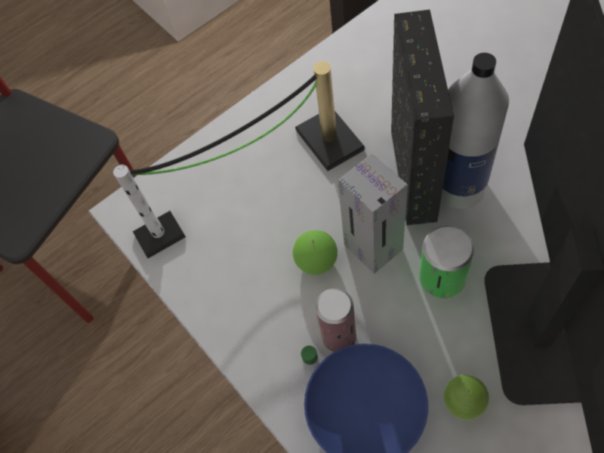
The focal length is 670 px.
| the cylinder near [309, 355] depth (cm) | 102 |
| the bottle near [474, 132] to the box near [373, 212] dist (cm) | 19 |
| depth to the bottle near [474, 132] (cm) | 95 |
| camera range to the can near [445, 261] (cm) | 97 |
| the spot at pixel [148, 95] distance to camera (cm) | 249 |
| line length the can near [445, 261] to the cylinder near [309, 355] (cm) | 25 |
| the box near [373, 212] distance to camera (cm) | 92 |
